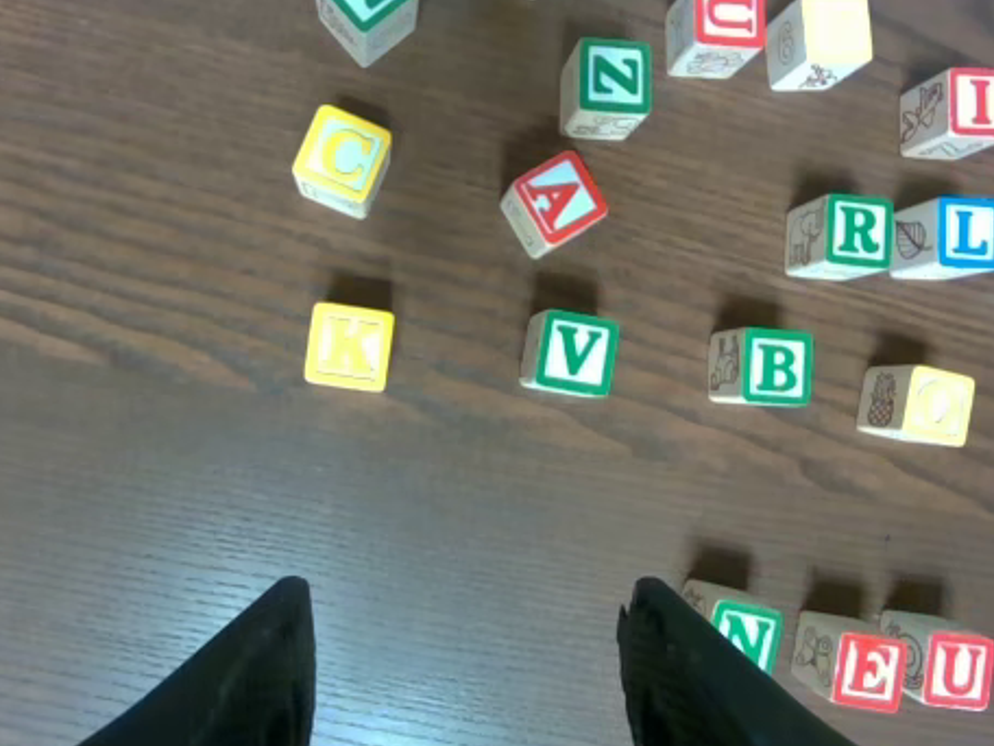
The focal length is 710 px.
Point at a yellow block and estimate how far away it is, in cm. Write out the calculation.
Position in the image: (354, 332)
Opposite edges: (310, 342), (388, 353)
Size in the image = √((388 − 310)² + (353 − 342)²) = 79 px
True size ≈ 2.9 cm
Distance = focal length × true size ÷ size in the image = 710 × 2.9 ÷ 79 = 26.1 cm
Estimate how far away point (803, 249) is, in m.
0.305
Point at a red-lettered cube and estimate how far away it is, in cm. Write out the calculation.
Position in the image: (552, 203)
Opposite edges: (514, 228), (591, 182)
Size in the image = √((591 − 514)² + (228 − 182)²) = 90 px
True size ≈ 3.5 cm
Distance = focal length × true size ÷ size in the image = 710 × 3.5 ÷ 90 = 27.6 cm
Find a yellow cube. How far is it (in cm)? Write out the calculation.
Position in the image: (343, 158)
Opposite edges: (303, 145), (382, 178)
Size in the image = √((382 − 303)² + (178 − 145)²) = 86 px
True size ≈ 3.1 cm
Distance = focal length × true size ÷ size in the image = 710 × 3.1 ÷ 86 = 25.6 cm
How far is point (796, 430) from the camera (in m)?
0.317
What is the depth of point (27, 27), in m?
0.281
